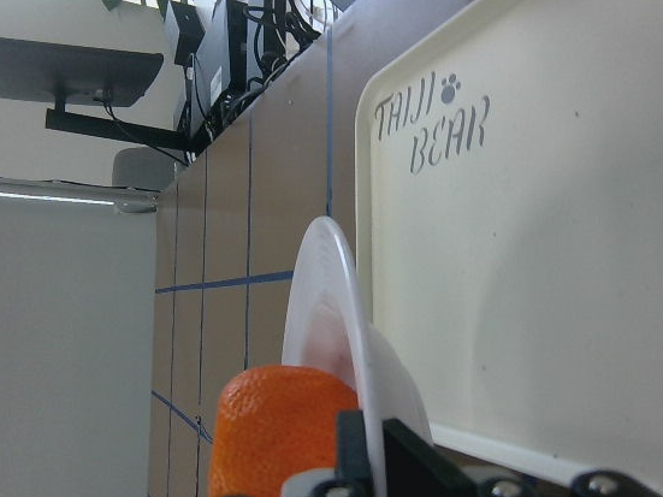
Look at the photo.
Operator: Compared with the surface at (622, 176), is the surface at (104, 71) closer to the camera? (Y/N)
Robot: N
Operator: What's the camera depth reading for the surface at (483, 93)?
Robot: 0.339 m
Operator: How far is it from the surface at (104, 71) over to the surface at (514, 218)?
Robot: 0.946 m
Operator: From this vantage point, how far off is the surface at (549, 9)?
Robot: 0.295 m
